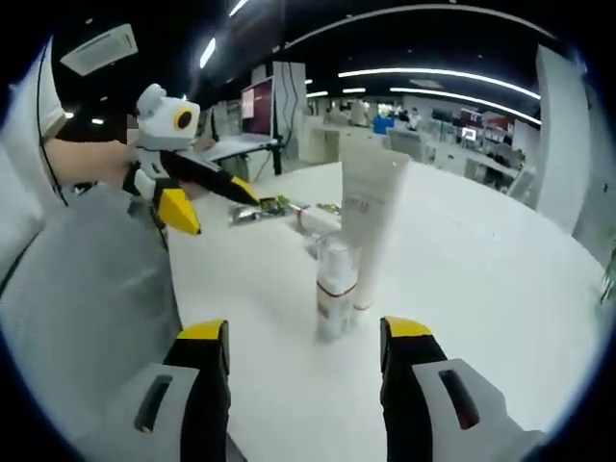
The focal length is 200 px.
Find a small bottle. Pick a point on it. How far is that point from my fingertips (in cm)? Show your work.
Where the fingertips would meet: pixel (321, 315), depth ≈ 12.8 cm
Small bottle: pixel (337, 273), depth ≈ 15.2 cm
Ahead = object depth - fingertip depth = 15.2 - 12.8 = 2.4 cm
Right of the fingertips ≈ 1.4 cm
Down from the fingertips ≈ -2.4 cm
Total distance = √(ahead² + right² + down²) = √(2.4² + 1.4² + (-2.4)²) = 3.7 cm
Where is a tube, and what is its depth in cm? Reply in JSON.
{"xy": [372, 173], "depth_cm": 13.8}
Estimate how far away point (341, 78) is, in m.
4.338
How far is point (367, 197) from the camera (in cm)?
14.8
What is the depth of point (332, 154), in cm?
345.7
